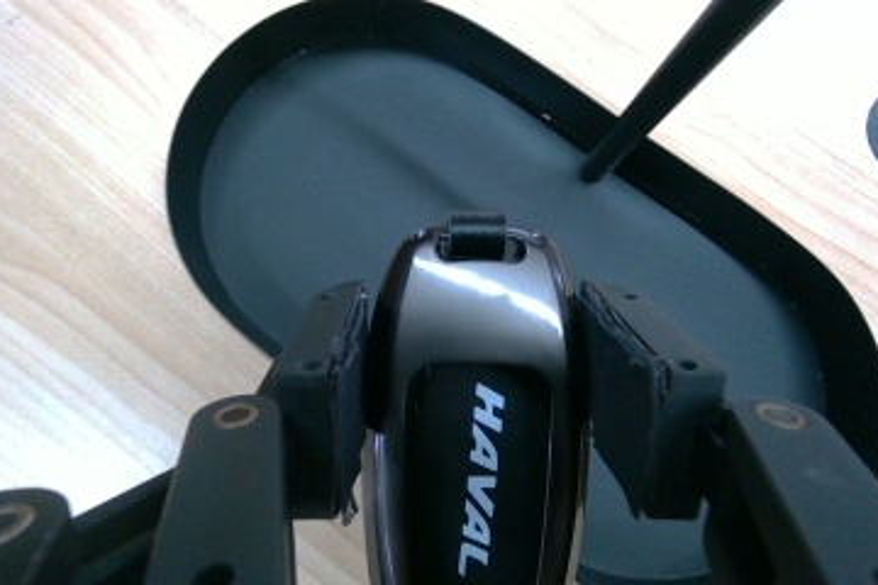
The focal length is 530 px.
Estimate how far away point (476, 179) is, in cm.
23.6
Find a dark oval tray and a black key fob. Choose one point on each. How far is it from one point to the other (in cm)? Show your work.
Dark oval tray: pixel (374, 120), depth ≈ 24.0 cm
Black key fob: pixel (474, 388), depth ≈ 8.4 cm
Gap in the image plane ≈ 9.8 cm
Depth gap = 24.0 - 8.4 = 15.6 cm
Total distance = √(gap in the image plane² + depth gap²) = √(9.8² + 15.6²) = 18.4 cm
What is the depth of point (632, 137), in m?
0.189
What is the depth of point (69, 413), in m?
0.222
